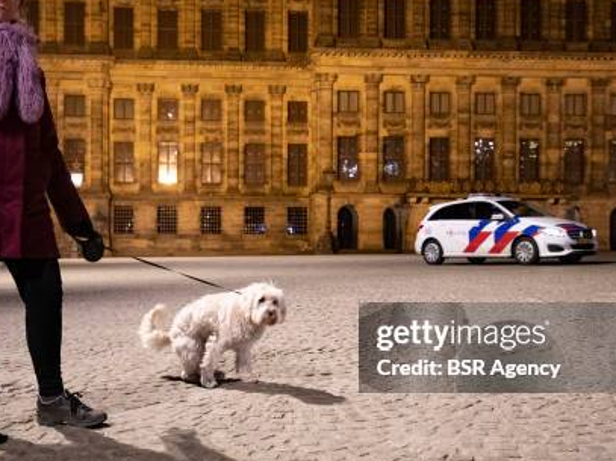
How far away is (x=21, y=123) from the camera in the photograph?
4.02 meters

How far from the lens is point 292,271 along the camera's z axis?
22.3 metres

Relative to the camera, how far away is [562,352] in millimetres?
7126

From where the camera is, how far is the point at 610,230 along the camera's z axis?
48623 millimetres

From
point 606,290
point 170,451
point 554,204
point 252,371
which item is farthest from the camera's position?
point 554,204

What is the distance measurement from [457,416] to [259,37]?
149ft

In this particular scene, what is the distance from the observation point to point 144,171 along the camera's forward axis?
46700mm

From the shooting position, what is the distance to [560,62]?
47.6 m

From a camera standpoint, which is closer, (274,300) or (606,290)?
(274,300)

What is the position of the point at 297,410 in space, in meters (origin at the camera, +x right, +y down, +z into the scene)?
(-0.07, 1.10, 4.98)

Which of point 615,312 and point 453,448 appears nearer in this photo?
point 453,448

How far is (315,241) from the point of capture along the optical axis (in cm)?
4546

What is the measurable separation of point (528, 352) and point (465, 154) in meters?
40.6

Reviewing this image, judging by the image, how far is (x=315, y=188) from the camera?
4601 centimetres

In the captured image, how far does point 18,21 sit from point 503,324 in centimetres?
628

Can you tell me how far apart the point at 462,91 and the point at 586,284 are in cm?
3370

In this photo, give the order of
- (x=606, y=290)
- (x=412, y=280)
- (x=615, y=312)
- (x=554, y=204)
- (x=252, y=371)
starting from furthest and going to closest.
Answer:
(x=554, y=204)
(x=412, y=280)
(x=606, y=290)
(x=615, y=312)
(x=252, y=371)

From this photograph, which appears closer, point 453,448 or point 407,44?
point 453,448

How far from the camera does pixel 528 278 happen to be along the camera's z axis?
16.3m

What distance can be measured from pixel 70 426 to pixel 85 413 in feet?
0.41

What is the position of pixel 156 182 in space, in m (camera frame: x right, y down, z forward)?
(-8.67, -2.77, 46.75)

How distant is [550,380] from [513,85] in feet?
143

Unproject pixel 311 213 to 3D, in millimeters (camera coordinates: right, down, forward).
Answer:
(162, -939, 46598)
